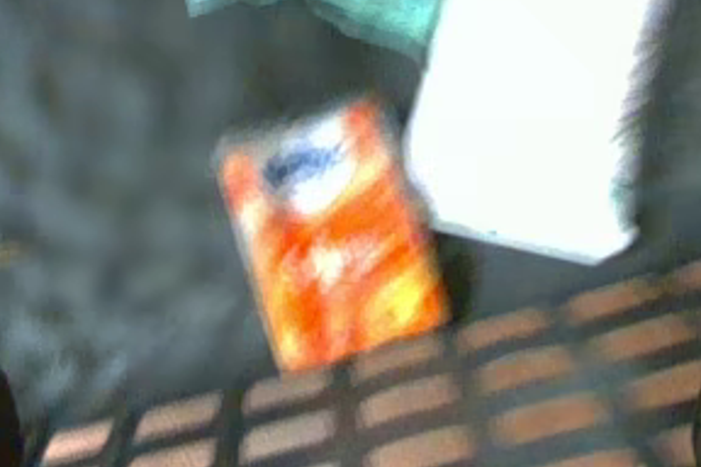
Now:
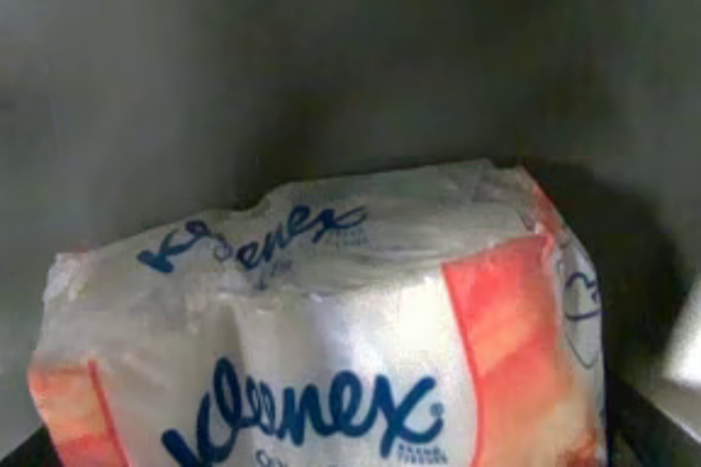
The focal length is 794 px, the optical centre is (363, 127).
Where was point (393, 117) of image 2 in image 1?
[316, 87]
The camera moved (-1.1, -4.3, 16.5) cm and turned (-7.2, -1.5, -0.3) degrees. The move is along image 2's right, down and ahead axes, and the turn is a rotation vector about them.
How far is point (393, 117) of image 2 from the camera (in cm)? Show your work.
In image 1: (316, 87)
Lens distortion: small
Corrected for the turn = (316, 87) rotated by (7.2, 1.5, 0.3) degrees = (337, -14)
Disparity in y = -14 - 117 = -131 px
Pixels from centre = -14 - 127 = -141 px
Depth = (focal length · move down - pixels from centre · move ahead) / disparity = (794 · (-4.3) - (-141) · 16.5) / (-131) = (-3414.2 - (-2326.5)) / (-131) = -1087.7 / (-131) = 8.3 cm
